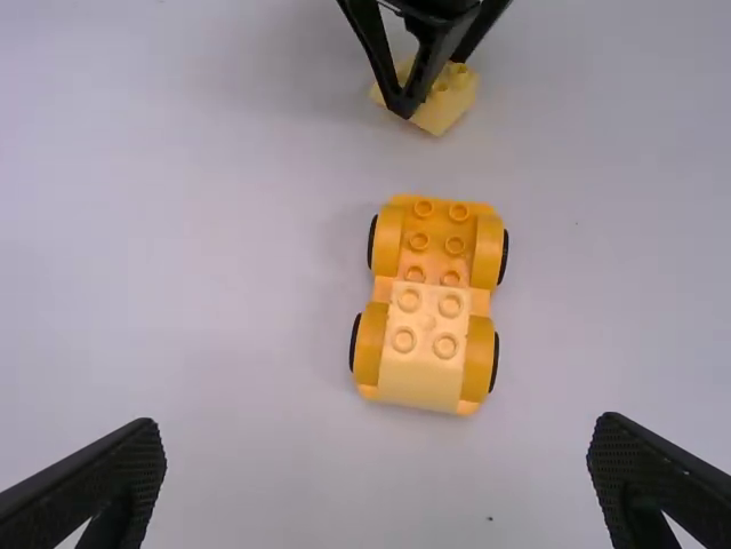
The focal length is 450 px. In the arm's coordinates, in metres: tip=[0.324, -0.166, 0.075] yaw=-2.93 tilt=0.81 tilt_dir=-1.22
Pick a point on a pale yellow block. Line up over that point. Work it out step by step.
Pale yellow block: pixel (423, 359)
Going straight down, the gripper lands at: (413, 439)
Gap right in the picture ~ 0.007 m
Gap up in the picture ~ 0.029 m
Picture right, in the arm's axes = (cos(yaw), sin(yaw)) = (cos(-2.93), sin(-2.93)) = (-0.978, -0.210)
Picture up, in the arm's axes = (-sin(yaw), cos(yaw)) = (0.210, -0.978)
Move = gap right * picture right + gap up * picture up = 0.007 * (-0.978, -0.210) + 0.029 * (0.210, -0.978) = (-0.001, -0.030) m
New position = tip + move = (0.324, -0.166) + (-0.001, -0.030) = (0.323, -0.196) m
Distance to move = sqrt((-0.001)**2 + (-0.030)**2) = 0.030 m
Lined up before moving (within 0.02 m)? 0.030 >= 0.02, so no
